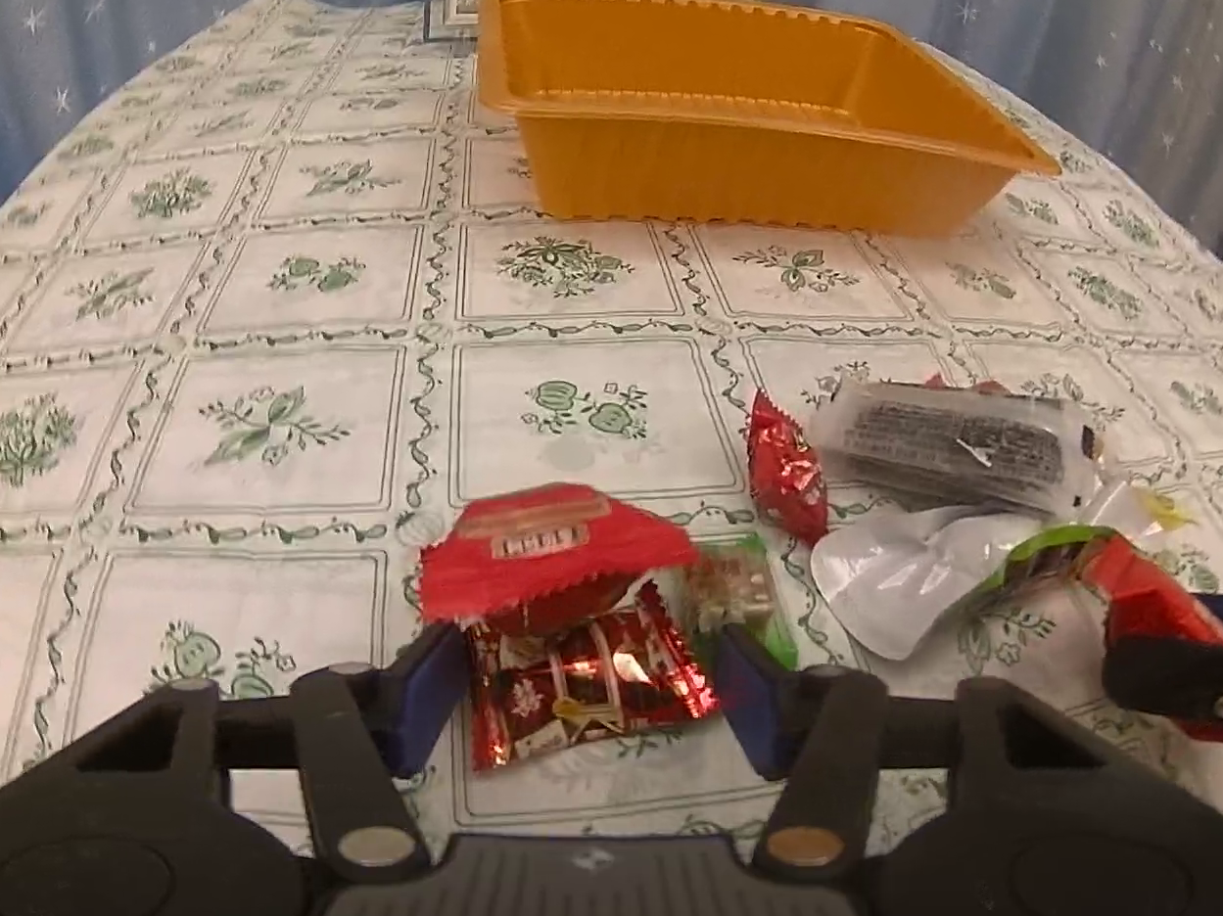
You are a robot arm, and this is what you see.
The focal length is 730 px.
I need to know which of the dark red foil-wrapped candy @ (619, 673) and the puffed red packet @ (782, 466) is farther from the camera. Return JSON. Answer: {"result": "puffed red packet"}
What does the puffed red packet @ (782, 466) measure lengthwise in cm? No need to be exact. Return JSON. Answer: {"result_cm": 4}
